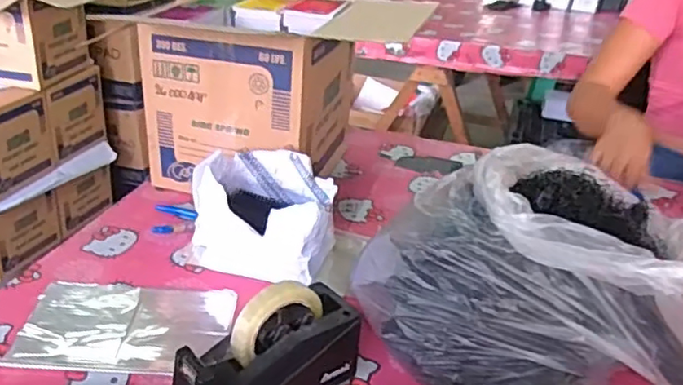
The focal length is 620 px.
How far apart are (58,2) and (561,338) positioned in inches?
81.56

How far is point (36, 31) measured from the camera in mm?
2080

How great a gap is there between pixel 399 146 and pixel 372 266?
0.61 meters

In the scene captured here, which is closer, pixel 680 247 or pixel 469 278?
pixel 469 278

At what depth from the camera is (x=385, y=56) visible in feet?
7.84

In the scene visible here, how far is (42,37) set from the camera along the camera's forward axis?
6.872 feet

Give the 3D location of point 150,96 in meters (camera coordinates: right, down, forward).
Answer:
(-0.324, -0.162, 1.021)

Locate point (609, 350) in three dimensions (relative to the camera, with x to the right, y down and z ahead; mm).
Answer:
(267, 161, 662)

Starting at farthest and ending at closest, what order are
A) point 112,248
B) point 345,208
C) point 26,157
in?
1. point 26,157
2. point 345,208
3. point 112,248

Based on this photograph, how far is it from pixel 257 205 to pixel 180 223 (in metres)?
0.14

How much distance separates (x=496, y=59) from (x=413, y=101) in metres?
0.62

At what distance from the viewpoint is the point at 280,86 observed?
94.9 cm

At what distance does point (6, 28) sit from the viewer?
2.03m

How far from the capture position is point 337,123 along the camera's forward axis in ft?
3.96

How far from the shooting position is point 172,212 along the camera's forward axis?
3.383 ft

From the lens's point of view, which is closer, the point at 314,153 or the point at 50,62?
the point at 314,153

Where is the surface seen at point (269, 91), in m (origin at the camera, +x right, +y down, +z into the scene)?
(-0.115, -0.156, 0.962)

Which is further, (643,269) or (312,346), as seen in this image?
(312,346)

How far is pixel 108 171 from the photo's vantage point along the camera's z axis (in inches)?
104.43

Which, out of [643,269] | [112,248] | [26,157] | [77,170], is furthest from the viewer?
[77,170]

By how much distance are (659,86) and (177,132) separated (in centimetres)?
93.0

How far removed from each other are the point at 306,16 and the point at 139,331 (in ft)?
2.00

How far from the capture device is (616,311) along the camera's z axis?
0.68m
